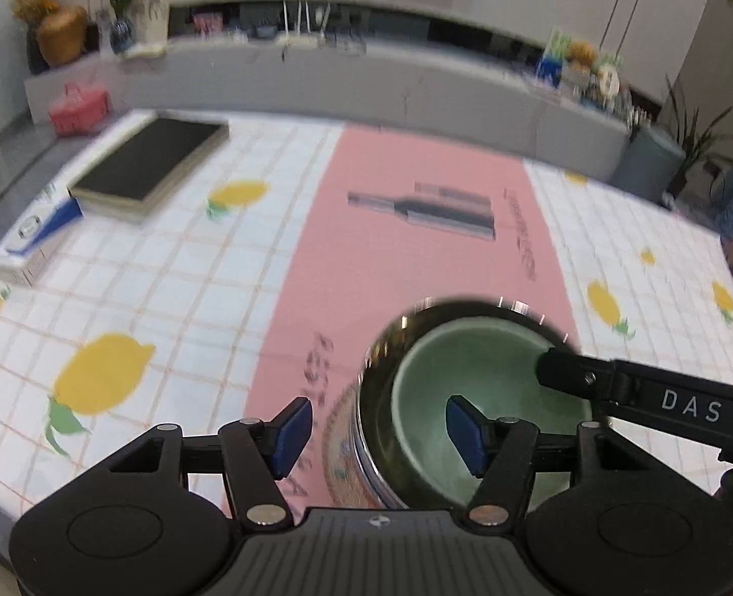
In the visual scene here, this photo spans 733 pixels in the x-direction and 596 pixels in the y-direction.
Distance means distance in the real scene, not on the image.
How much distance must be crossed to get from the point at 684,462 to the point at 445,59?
159.9cm

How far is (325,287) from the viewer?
0.341m

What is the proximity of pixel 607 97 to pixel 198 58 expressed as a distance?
1.813 meters

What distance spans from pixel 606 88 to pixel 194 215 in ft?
5.895

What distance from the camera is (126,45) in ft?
3.999

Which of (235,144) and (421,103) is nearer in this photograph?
(235,144)

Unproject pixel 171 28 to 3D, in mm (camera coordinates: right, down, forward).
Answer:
(-963, -1333, 1324)

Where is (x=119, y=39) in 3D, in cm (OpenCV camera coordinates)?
(-116.6, -122.9, 118.0)

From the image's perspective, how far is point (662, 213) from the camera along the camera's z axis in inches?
22.79

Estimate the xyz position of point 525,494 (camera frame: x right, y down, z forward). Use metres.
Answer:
(0.031, 0.039, 0.063)

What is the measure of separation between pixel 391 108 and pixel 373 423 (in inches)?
59.67

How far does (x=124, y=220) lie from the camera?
364 millimetres

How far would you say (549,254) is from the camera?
420 millimetres

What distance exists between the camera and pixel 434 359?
177 millimetres

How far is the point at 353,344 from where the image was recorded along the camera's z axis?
306 millimetres

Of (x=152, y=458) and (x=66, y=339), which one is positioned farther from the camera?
(x=66, y=339)

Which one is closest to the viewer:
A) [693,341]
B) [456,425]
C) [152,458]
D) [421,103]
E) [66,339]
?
[152,458]

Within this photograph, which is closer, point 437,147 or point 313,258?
point 313,258

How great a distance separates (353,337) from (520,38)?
5.578 feet

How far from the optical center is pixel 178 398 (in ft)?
0.836

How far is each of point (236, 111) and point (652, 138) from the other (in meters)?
1.772

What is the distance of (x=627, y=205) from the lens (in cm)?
55.7

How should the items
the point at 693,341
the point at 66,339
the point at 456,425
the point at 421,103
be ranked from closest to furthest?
the point at 456,425, the point at 66,339, the point at 693,341, the point at 421,103
